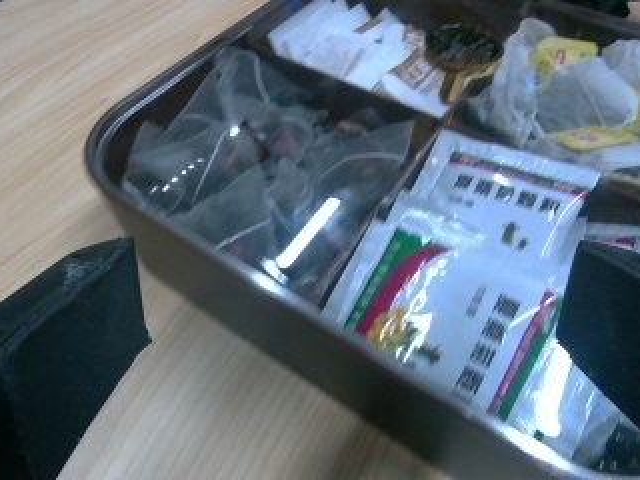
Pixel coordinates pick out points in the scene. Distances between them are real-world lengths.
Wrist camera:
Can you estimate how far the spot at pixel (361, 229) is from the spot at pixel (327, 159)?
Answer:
51 millimetres.
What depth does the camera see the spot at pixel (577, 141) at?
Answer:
199 millimetres.
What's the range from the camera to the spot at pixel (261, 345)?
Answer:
190 millimetres.
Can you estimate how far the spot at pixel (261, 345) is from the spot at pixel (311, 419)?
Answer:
37 millimetres.
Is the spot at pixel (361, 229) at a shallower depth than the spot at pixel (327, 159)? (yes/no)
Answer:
Yes.
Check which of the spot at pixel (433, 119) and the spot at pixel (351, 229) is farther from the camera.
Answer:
The spot at pixel (433, 119).
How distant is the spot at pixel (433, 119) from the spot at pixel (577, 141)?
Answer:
65 millimetres.
